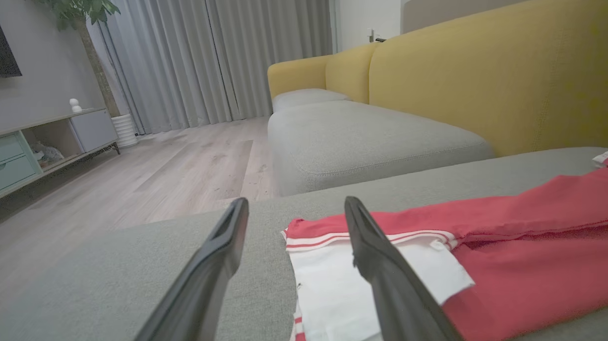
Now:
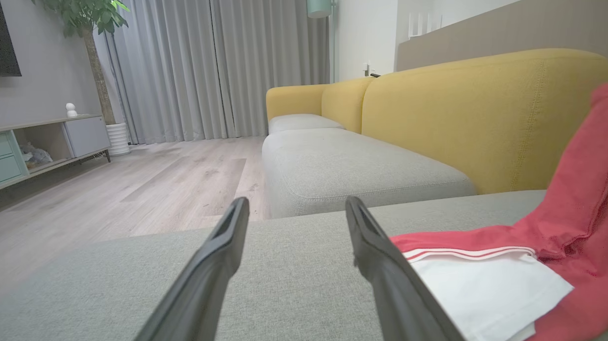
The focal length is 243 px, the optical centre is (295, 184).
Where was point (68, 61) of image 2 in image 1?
[65, 55]
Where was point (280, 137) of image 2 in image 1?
[285, 114]
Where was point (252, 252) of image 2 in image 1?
[263, 231]
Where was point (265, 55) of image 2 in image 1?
[263, 30]
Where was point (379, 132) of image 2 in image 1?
[388, 101]
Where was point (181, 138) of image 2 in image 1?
[187, 125]
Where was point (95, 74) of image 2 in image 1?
[94, 67]
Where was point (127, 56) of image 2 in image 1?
[123, 44]
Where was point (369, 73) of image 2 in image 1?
[374, 38]
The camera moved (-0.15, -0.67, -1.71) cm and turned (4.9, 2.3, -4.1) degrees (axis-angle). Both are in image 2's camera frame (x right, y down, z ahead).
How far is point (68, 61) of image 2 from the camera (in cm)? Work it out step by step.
Match in image 1: (65, 55)
Lens distortion: too large to triangulate
Depth by eye ≈ 239.1 cm
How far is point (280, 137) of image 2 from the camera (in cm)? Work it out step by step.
Match in image 1: (285, 114)
Lens distortion: small
With the camera's turn undone = (285, 114) rotated by (-4.9, -2.3, 4.1) degrees = (280, 135)
Parallax in y = 135 - 137 = -2 px, too small to triangulate
Depth by eye ≈ 129.7 cm
